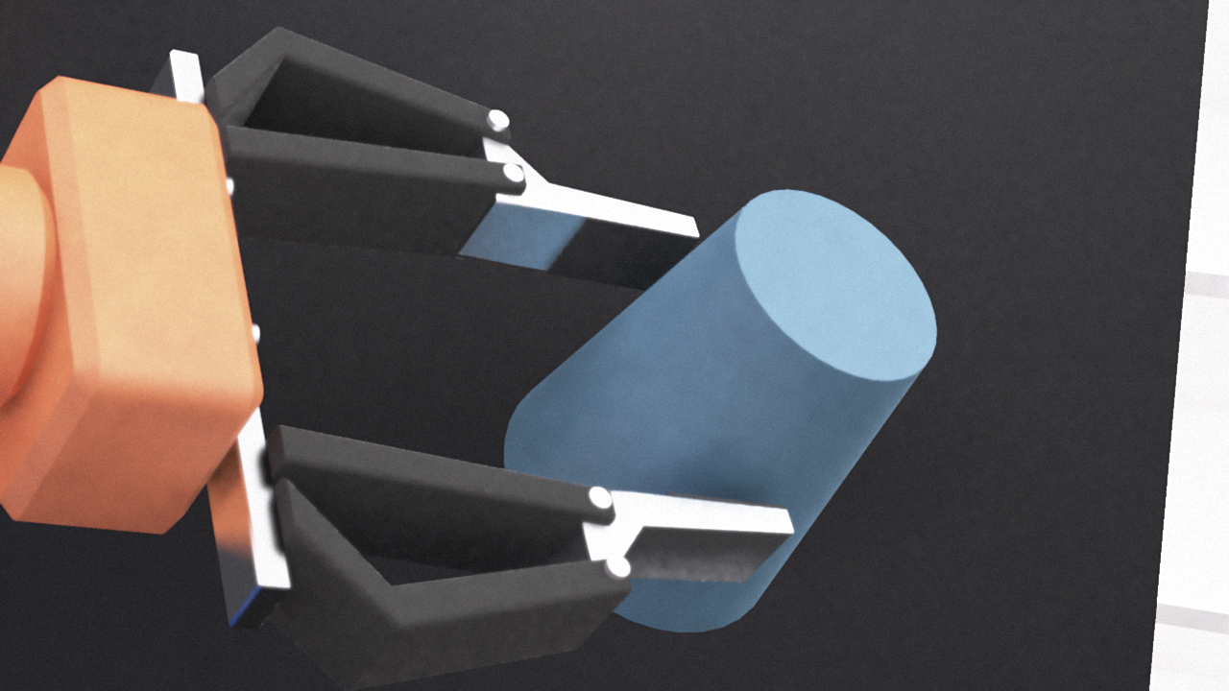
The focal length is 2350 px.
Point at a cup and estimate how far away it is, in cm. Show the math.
Position in the image: (737, 383)
Opposite edges: (639, 296), (823, 508)
Apparent span = √((823 − 639)² + (508 − 296)²) = 281 px
True span ≈ 5.8 cm
Depth = focal length × true span ÷ apparent span = 2350 × 5.8 ÷ 281 = 48.5 cm
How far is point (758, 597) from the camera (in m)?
0.516
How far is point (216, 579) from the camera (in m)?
0.718
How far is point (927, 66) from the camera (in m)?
0.731
